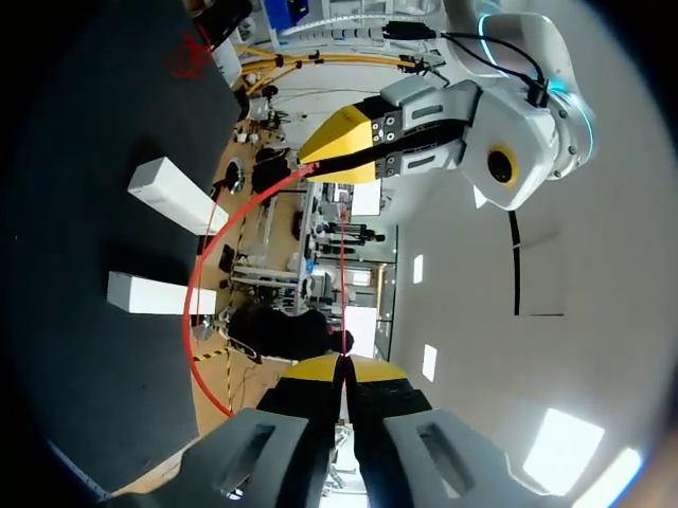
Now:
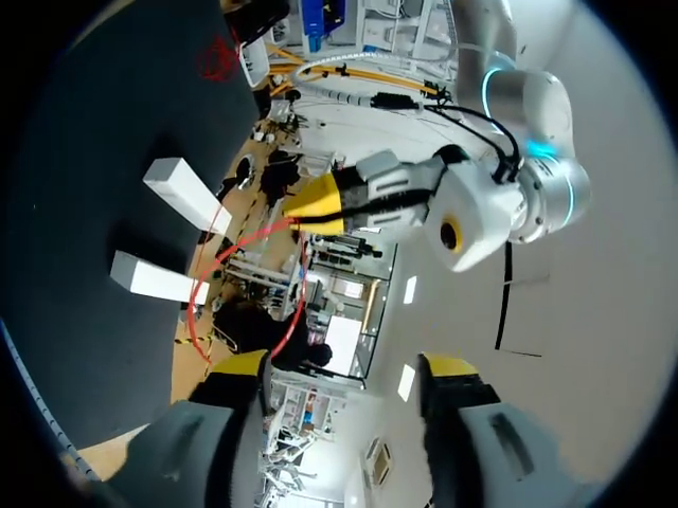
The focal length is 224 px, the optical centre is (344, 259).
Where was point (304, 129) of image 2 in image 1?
[286, 124]
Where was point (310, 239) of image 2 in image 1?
[312, 232]
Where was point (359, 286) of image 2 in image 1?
[366, 273]
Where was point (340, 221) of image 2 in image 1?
[371, 164]
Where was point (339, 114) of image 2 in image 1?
[319, 103]
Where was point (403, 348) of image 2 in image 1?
[421, 328]
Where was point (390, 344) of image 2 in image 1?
[407, 326]
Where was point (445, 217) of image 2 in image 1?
[491, 146]
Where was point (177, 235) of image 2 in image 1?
[173, 245]
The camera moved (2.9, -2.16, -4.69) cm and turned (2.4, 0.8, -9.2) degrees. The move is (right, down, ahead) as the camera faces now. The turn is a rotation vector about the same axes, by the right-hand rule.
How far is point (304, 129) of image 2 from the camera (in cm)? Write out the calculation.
In image 1: (286, 124)
Lens distortion: too large to triangulate
Estimated depth ≈ 279.5 cm
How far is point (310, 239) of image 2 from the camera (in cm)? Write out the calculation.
In image 1: (312, 232)
Lens distortion: small
With the camera's turn undone = (312, 232) rotated by (-2.4, -0.8, 9.2) degrees = (313, 236)
Parallax in x = 313 - 310 = 3 px, too small to triangulate
Estimated depth ≈ 218.1 cm
